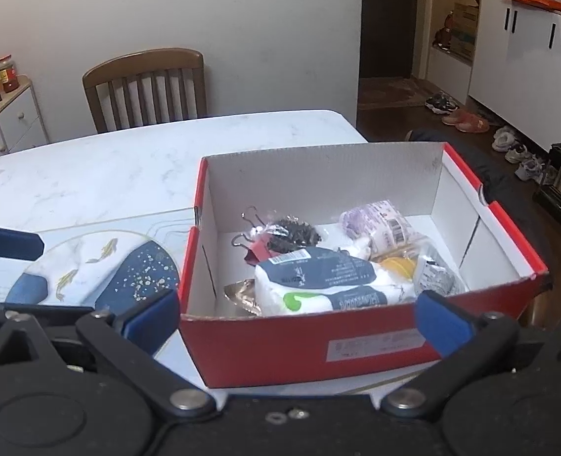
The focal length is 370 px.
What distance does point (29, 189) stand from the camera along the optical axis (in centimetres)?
55.8

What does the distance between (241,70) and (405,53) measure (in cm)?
223.6

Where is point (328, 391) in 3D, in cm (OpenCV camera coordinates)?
(3.9, 14.0, 29.0)

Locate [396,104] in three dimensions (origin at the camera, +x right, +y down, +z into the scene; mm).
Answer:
(882, -937, 2597)

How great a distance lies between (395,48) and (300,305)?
3179mm

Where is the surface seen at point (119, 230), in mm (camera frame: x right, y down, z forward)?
(-217, 6, 463)

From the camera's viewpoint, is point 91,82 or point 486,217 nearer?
point 486,217

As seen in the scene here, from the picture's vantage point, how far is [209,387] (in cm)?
29.5

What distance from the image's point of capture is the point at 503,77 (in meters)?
1.894

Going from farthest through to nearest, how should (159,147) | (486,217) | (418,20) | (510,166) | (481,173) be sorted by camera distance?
(418,20) > (510,166) > (159,147) > (481,173) > (486,217)

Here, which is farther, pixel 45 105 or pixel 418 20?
pixel 418 20

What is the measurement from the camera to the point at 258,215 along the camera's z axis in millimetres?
435

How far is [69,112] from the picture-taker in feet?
4.007

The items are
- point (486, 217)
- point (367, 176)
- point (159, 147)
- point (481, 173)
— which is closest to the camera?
point (486, 217)

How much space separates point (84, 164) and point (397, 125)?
2168 millimetres

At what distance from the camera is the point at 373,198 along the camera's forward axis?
432mm

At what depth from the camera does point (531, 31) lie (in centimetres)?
152.4

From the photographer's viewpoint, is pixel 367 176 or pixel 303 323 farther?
pixel 367 176

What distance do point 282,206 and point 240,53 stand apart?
3.302 feet

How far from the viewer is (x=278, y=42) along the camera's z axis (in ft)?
3.989

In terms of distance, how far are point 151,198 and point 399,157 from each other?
348mm

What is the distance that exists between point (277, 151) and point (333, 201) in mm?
94

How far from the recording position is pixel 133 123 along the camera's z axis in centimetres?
129.0
